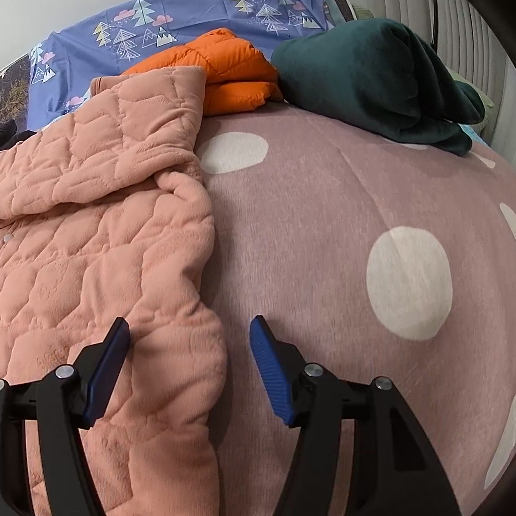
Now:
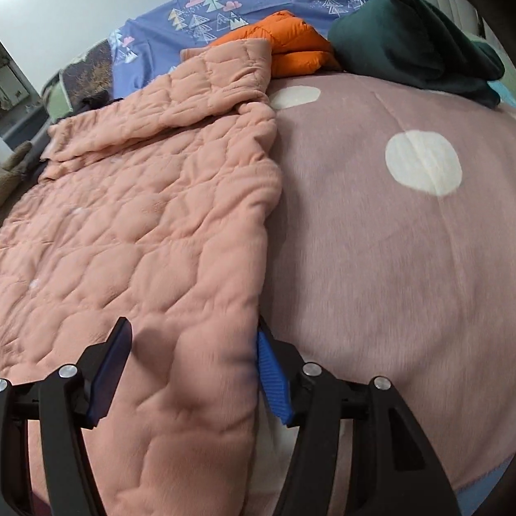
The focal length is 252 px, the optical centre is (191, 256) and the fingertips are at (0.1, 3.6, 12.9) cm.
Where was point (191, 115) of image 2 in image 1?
[92, 189]
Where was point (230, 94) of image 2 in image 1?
[146, 158]
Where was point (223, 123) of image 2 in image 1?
[134, 209]
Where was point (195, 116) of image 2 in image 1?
[98, 191]
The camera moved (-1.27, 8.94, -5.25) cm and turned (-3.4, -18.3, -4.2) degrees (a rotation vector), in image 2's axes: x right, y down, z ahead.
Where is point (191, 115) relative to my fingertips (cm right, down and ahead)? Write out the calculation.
Same point in image 1: (92, 189)
Lens distortion: too large to triangulate
Depth by eye ≈ 25.3 cm
Right of the camera ≈ 0.0 cm
Down from the camera ≈ -16.0 cm
Offset = (right, down, depth) - fingertips = (0.0, -16.0, 25.3) - (0.1, 3.6, 12.9) = (-0.1, -19.6, 12.4) cm
Would closing now pinch that exact spot? no
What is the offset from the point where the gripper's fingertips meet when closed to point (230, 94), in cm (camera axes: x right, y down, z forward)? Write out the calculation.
Same point in image 1: (146, 158)
Lens distortion: too large to triangulate
Depth by eye ≈ 23.1 cm
Right of the camera ≈ 4.3 cm
Down from the camera ≈ -17.7 cm
Offset = (right, down, depth) - fingertips = (4.3, -17.7, 23.1) - (0.1, 3.6, 12.9) = (4.2, -21.3, 10.2) cm
Would closing now pinch that exact spot? no
